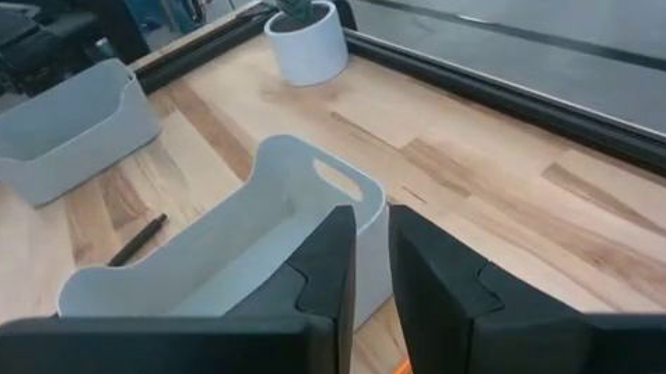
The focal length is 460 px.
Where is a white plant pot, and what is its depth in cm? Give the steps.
Location: (308, 48)
Edge pixels: (276, 55), (342, 33)
Size in the image = √((342 - 276)² + (55 - 33)²) = 70 px
True size ≈ 8.8 cm
Depth = focal length × true size / size in the image = 460 × 8.8 / 70 = 57.8 cm
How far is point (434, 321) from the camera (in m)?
0.073
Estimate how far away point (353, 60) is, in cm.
60.9
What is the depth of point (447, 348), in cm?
6.8
